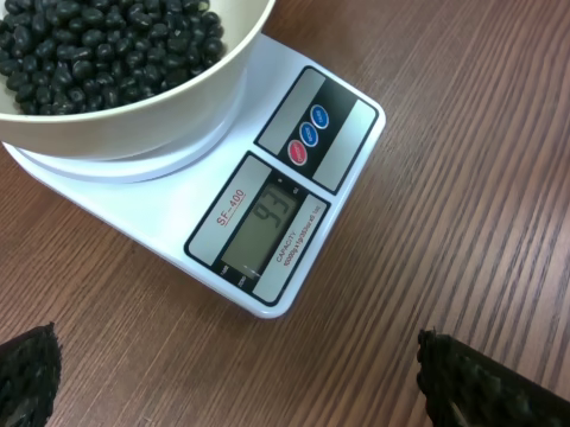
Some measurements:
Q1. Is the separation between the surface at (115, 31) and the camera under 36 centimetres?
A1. Yep.

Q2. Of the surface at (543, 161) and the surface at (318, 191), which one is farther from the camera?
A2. The surface at (543, 161).

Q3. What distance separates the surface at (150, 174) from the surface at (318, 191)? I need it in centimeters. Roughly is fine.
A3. 9 centimetres.

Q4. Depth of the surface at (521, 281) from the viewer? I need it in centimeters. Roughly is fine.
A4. 25 centimetres.

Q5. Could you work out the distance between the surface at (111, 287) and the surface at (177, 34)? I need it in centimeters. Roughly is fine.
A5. 14 centimetres.

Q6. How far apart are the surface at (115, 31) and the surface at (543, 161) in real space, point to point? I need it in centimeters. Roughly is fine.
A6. 28 centimetres.

